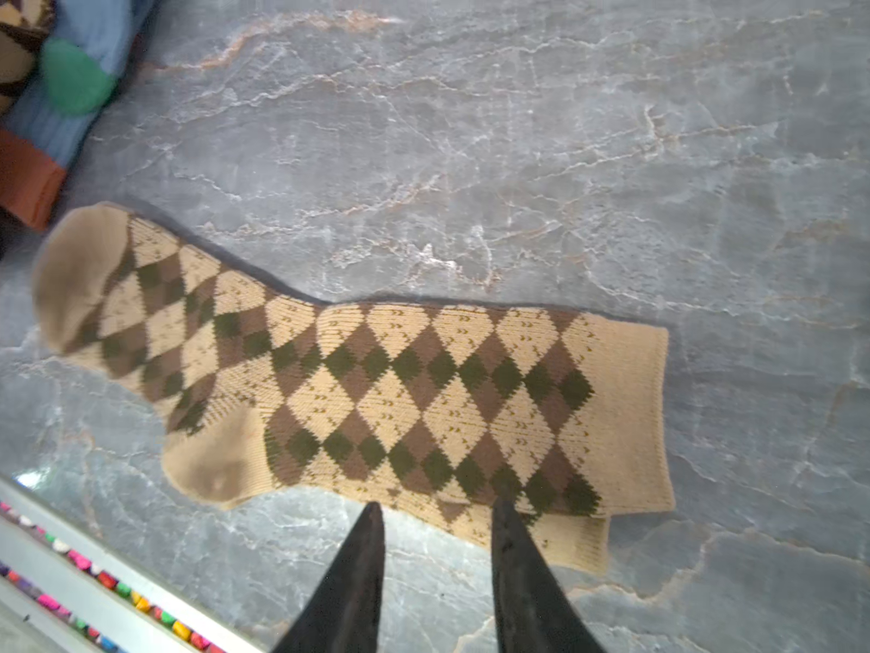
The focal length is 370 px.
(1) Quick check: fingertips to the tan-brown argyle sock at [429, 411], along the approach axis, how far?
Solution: About 67 mm along the axis.
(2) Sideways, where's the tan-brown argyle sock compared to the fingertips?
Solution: My estimate is 3 mm left.
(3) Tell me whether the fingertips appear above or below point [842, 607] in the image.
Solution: The fingertips appear above point [842, 607] in the image.
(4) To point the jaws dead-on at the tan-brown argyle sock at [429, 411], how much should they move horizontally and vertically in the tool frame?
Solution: Move 3 mm left and 21 mm down.
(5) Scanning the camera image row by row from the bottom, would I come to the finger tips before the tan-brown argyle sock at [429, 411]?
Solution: Yes.
